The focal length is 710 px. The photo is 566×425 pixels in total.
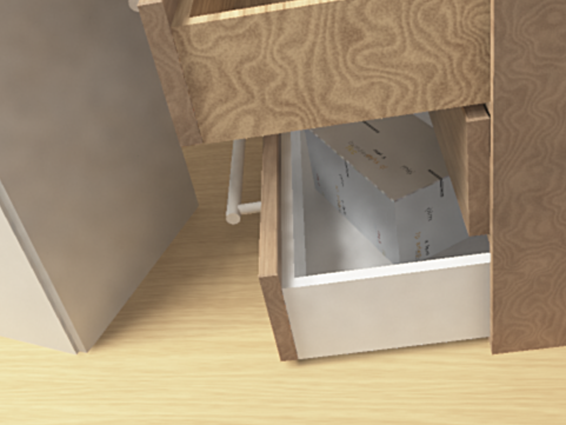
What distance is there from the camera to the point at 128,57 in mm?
533

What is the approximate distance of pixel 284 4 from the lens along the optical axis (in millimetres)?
337

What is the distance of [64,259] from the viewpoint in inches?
19.55

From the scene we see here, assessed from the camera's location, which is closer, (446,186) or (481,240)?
(446,186)

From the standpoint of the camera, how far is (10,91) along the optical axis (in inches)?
17.04

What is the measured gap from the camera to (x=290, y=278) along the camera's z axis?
1.481 ft

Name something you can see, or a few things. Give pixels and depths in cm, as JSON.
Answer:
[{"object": "box", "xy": [388, 184], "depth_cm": 50.5}]

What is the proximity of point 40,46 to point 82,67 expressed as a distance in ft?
0.137

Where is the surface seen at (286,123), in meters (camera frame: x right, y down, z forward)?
(0.002, -0.047, 0.371)

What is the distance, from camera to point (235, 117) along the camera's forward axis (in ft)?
1.211

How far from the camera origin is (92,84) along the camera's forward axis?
19.68 inches

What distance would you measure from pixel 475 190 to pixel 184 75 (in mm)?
171

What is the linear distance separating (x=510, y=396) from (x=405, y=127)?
218mm

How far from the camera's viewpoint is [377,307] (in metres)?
0.456

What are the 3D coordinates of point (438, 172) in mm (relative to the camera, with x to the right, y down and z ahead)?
(110, -28, 506)

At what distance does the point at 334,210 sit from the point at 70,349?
23.6 centimetres
